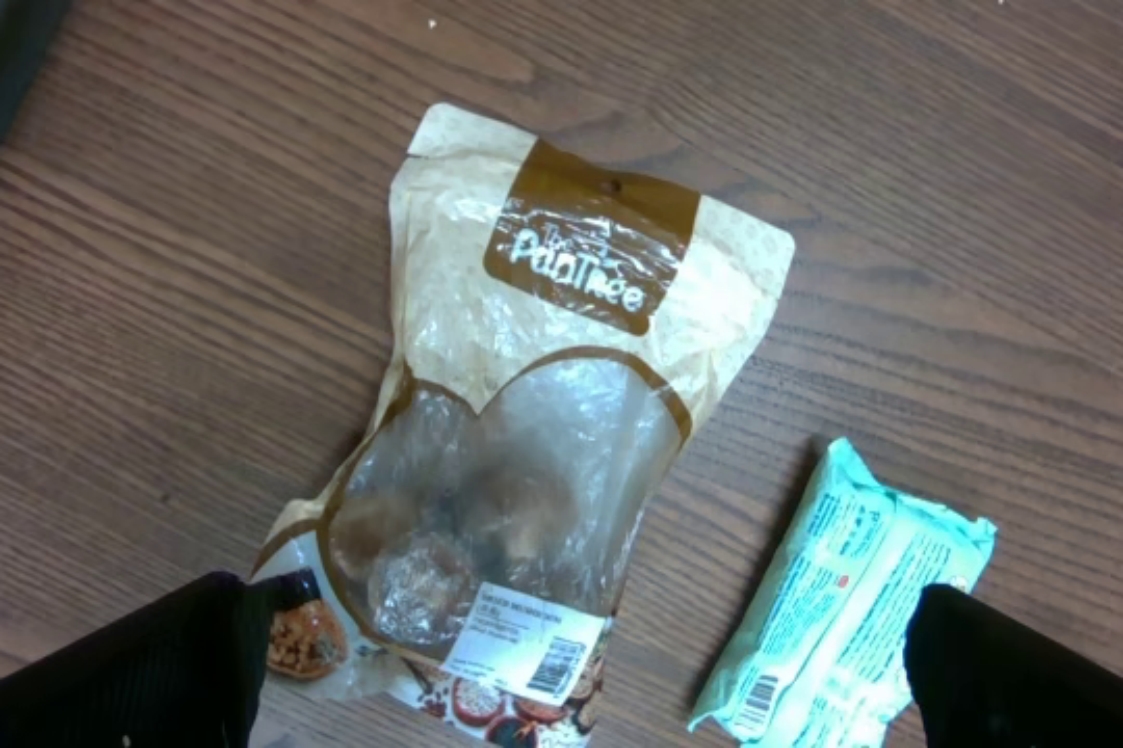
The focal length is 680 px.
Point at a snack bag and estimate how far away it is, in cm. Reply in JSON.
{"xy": [589, 281], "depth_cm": 25.3}
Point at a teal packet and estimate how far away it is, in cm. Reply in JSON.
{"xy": [807, 688], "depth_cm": 26.3}
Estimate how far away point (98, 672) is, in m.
0.067
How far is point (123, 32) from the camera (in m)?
0.257
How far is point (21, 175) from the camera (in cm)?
25.5
